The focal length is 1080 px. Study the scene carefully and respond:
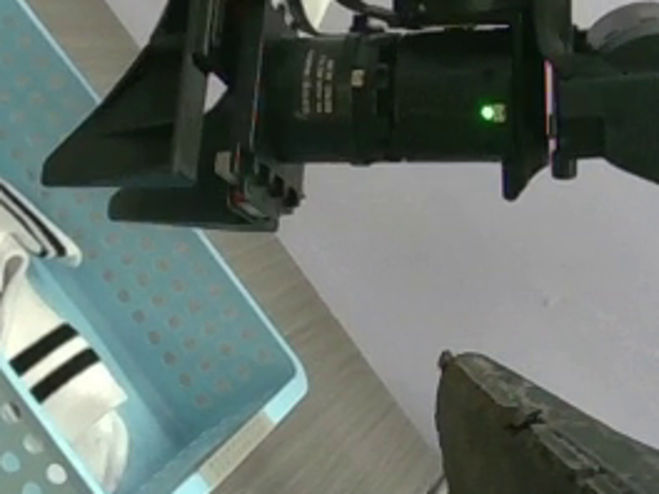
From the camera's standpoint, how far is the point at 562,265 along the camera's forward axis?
846mm

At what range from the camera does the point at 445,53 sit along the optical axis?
42.8cm

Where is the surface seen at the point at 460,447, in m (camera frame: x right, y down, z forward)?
(0.016, 0.025, 0.139)

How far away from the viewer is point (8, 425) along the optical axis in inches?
15.98

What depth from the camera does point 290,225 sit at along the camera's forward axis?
905 mm

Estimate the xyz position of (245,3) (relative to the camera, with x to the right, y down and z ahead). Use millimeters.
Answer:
(-36, -100, 445)

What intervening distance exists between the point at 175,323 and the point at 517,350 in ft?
1.158

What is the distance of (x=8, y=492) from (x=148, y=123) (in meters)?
0.161

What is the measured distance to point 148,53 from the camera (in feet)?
1.489

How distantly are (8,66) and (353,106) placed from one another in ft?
0.837

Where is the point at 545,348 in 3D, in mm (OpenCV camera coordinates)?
(161, 77, 858)

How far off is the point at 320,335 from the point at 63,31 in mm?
306

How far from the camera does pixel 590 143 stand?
1.377 feet

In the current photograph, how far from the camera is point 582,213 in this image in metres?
0.836

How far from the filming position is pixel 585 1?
2.659 ft

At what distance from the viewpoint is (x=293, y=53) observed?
44.4cm

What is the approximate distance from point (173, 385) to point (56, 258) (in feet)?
0.327
